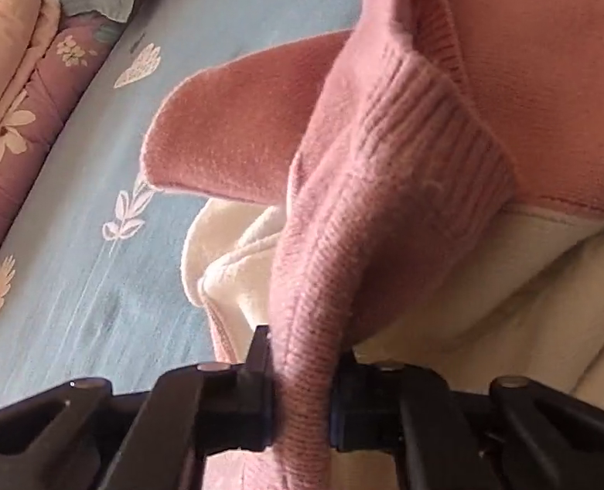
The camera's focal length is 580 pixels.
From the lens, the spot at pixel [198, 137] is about 22.7 cm away.
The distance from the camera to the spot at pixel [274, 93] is 21.5 cm.
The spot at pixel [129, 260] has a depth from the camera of 45.5 cm.
